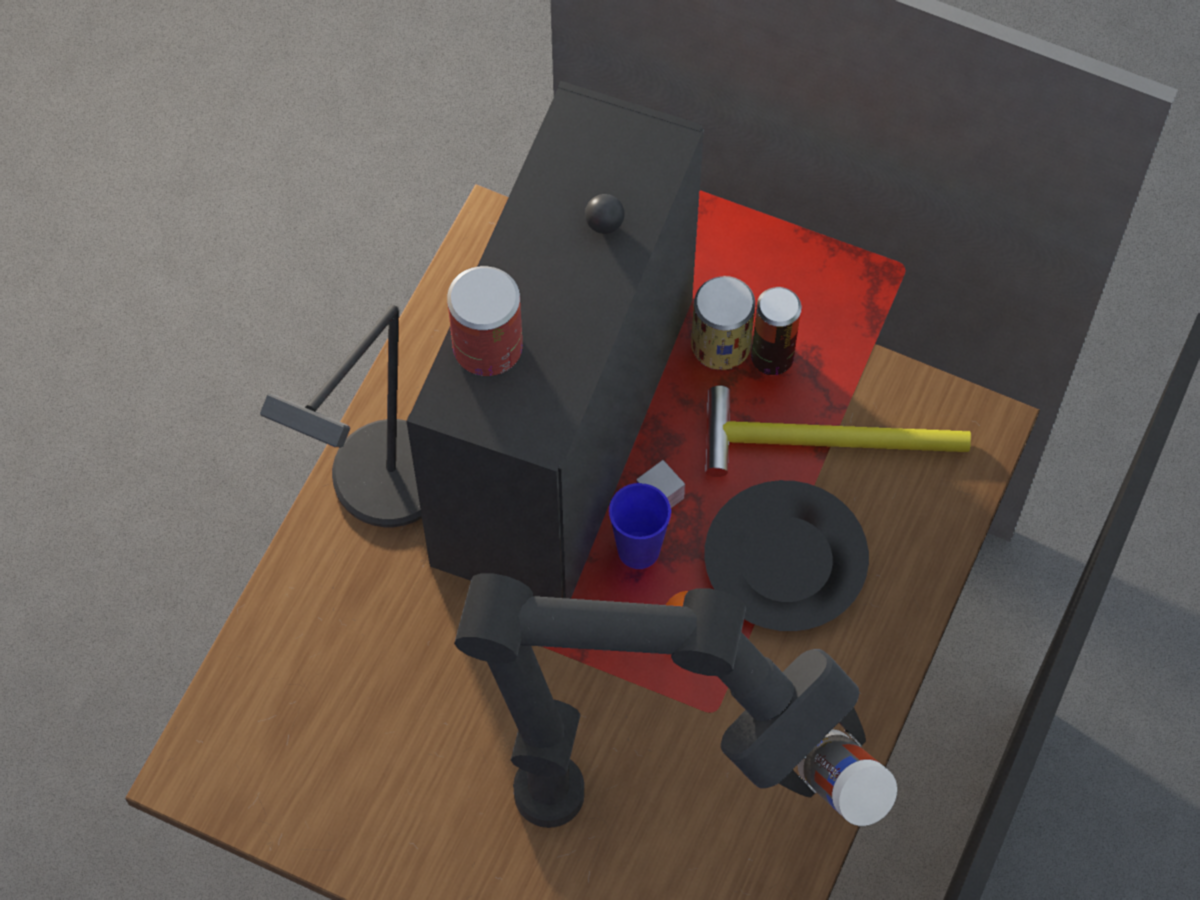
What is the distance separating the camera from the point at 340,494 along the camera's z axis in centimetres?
294.1

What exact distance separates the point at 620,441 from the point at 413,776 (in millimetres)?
455

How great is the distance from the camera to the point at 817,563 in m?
2.914

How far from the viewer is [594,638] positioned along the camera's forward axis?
2345 millimetres

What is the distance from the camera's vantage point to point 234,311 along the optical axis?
4101 millimetres

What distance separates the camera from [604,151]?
2.715 meters

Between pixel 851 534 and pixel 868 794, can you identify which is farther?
pixel 851 534

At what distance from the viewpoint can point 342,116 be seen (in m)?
4.269

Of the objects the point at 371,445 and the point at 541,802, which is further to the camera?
the point at 371,445

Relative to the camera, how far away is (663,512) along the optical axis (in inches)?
112.43

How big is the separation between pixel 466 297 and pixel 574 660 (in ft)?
1.795

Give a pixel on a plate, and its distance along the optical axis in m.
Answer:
(787, 554), 2.919 m

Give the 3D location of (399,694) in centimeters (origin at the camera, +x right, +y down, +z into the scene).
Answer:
(-23.2, 28.3, 284.8)

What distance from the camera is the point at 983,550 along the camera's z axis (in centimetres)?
390.9

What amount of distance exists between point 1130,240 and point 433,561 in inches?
68.38

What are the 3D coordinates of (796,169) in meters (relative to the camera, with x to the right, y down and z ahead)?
(0.261, -0.372, 3.264)

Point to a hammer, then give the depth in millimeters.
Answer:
[812,435], 2966 millimeters

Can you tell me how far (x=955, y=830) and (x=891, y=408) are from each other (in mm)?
955

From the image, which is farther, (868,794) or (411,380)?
(411,380)
